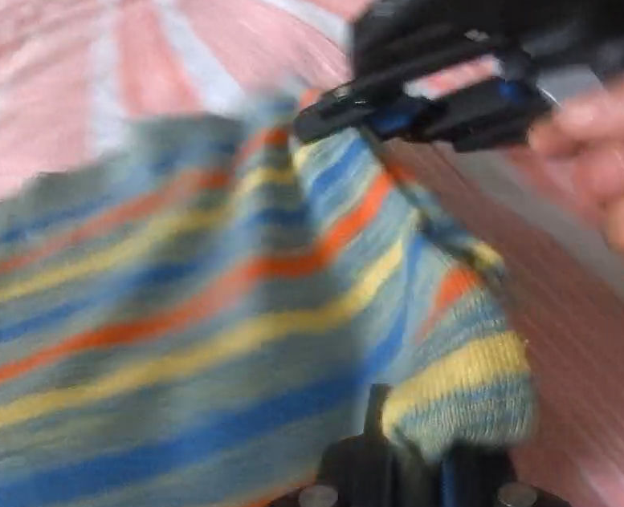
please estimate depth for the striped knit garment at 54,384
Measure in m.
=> 0.148
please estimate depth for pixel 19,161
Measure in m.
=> 0.270
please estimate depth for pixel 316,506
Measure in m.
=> 0.074
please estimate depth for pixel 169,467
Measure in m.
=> 0.125
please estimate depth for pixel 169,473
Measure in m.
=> 0.124
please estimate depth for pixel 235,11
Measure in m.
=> 0.446
